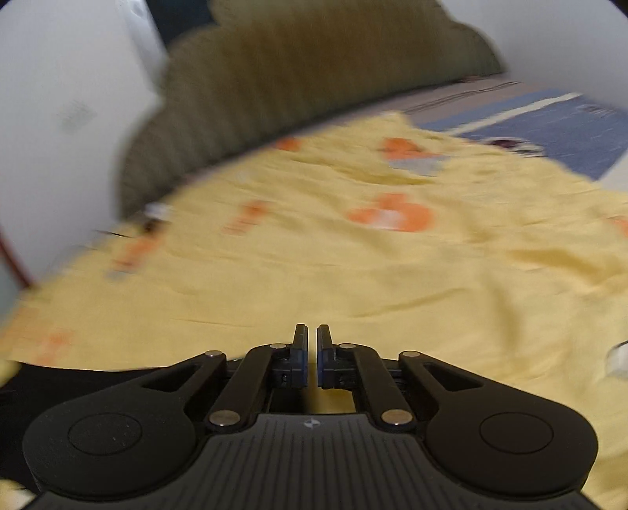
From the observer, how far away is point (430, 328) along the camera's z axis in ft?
0.584

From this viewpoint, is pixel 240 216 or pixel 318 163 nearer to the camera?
pixel 240 216

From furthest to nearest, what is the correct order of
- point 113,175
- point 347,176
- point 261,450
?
point 113,175 → point 347,176 → point 261,450

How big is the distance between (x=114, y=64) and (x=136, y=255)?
3.118ft

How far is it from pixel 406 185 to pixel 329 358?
1.004 ft

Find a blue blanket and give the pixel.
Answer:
(550, 130)

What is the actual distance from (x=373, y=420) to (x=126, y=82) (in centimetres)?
133.4

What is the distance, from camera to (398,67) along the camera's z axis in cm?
105.9

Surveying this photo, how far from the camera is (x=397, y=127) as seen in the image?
1.835ft

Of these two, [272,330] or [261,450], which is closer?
[261,450]

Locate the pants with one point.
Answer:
(79,377)

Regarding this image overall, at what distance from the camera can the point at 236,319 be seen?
0.251m

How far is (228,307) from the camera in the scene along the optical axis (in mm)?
267

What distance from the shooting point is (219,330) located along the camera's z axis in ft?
0.811

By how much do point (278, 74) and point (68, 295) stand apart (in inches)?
41.04

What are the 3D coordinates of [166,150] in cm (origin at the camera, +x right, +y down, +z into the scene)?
(-60.6, -46.4, 98.9)

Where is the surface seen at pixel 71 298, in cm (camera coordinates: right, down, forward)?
(-56.9, 7.4, 49.0)

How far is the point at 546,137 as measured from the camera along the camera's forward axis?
43.4cm

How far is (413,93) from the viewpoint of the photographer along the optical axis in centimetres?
105.1
